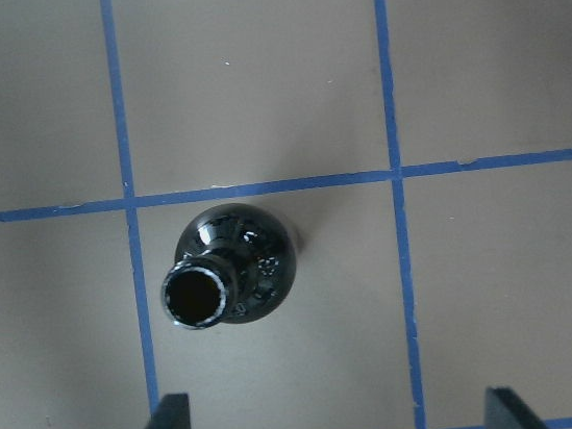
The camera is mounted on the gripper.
How far from the spot at x=423, y=158 is the spot at x=382, y=77, in metres? Tell me briefly. distance from the spot at x=382, y=77 to the spot at x=423, y=158 is roughly 0.080m
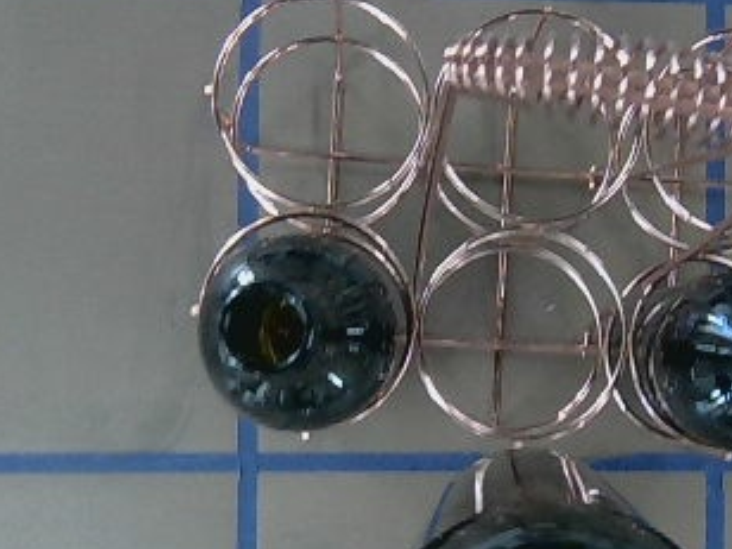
How far from the spot at x=81, y=424 is the spot at x=578, y=236, in metres? Tell me briefly. distance from the spot at x=578, y=236 to the spot at x=81, y=424 is roughly 0.265m
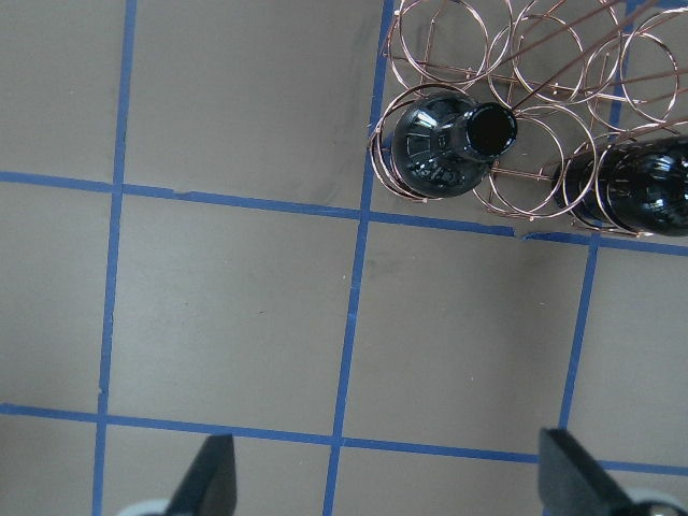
How far from the spot at x=378, y=44 is the spot at x=130, y=127, in metres? Tell me briefly. distance from the spot at x=130, y=127 to the spot at x=378, y=44 is roughly 0.253m
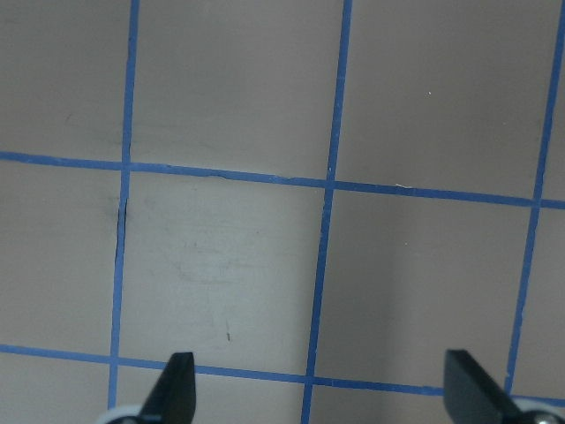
How far from the spot at x=195, y=244 is the spot at x=325, y=84, in metres? Tell me briefly. distance from the spot at x=325, y=84 to the spot at x=195, y=244 is roughly 0.240m
